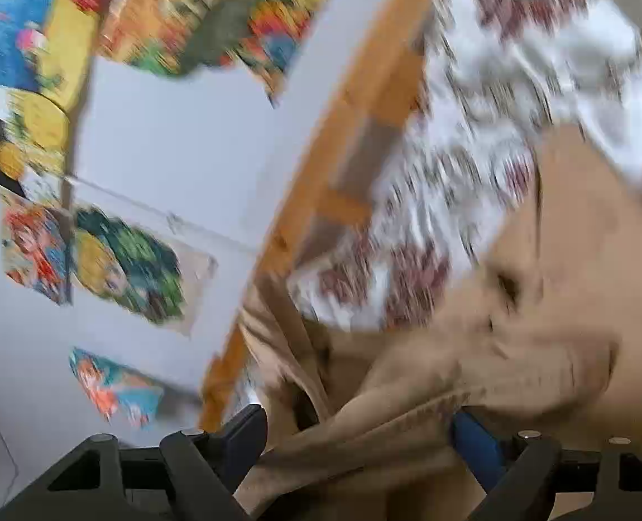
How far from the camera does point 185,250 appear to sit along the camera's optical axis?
84.5 cm

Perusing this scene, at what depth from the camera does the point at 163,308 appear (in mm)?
937

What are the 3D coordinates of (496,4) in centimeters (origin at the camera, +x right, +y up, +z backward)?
(15.0, 24.2, -30.8)

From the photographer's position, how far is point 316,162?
64.4 centimetres

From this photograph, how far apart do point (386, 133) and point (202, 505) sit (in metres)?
0.620

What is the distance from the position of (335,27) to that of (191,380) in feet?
2.998

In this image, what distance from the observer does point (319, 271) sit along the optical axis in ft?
2.405

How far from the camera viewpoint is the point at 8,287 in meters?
0.980

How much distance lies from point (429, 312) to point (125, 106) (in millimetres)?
650

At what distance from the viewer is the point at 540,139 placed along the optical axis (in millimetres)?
294

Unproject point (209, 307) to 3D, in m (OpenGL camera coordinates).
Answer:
(-0.253, -0.100, -0.919)

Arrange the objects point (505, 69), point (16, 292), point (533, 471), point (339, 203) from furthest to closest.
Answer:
point (16, 292), point (339, 203), point (505, 69), point (533, 471)

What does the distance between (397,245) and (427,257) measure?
100 mm

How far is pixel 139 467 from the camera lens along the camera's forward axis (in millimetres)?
76

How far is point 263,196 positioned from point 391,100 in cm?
30.2

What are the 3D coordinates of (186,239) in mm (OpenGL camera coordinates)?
(-277, 47, -832)

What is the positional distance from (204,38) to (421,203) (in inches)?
18.01

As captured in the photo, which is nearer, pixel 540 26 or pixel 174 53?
pixel 540 26

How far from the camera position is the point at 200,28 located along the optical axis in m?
0.602

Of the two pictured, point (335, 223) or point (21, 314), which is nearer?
point (335, 223)

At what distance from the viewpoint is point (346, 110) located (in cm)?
59.1

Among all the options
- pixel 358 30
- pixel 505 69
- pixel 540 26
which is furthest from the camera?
pixel 358 30

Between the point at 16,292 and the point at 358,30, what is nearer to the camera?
the point at 358,30
